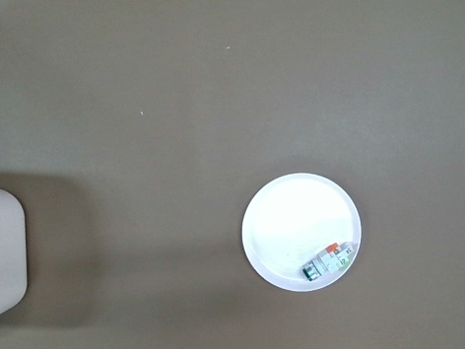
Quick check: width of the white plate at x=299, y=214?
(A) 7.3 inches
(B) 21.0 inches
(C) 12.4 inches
A
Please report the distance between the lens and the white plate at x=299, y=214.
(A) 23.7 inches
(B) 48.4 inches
A
